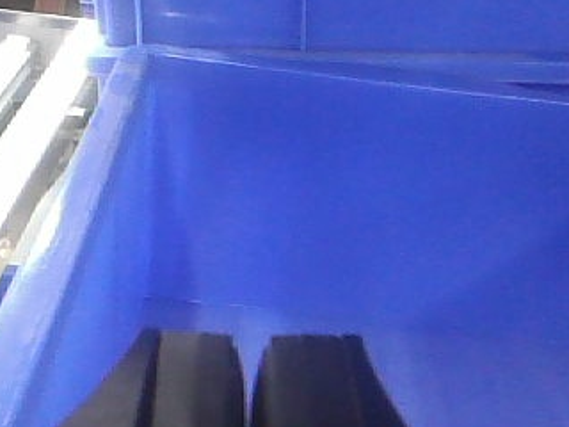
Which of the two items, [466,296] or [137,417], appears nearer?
[137,417]

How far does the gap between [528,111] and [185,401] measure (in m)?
0.46

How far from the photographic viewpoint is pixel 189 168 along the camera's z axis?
0.53 m

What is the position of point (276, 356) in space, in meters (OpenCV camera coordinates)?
(-0.001, 0.017, 0.107)

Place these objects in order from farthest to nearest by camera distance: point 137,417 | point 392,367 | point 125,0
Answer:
point 392,367, point 125,0, point 137,417

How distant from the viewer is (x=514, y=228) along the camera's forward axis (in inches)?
21.91

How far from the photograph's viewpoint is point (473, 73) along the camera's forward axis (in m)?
0.54

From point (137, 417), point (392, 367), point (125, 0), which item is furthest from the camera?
point (392, 367)

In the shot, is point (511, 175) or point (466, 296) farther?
point (466, 296)

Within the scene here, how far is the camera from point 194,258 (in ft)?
1.84

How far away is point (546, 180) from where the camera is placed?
54.2 cm

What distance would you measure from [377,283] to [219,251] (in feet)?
0.34

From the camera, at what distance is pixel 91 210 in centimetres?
34.1

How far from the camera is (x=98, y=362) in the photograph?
1.246ft

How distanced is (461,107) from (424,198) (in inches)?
2.39

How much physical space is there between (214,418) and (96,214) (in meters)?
0.26

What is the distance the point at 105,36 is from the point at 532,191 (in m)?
0.28

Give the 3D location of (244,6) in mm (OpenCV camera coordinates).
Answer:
(-24, -122, 514)

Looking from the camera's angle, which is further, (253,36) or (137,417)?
(253,36)

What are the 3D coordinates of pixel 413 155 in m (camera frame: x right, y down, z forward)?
(0.077, -0.035, 0.532)

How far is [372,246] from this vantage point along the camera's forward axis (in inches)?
22.02

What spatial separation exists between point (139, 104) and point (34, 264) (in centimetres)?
17.5

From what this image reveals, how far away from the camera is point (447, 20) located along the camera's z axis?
1.726ft
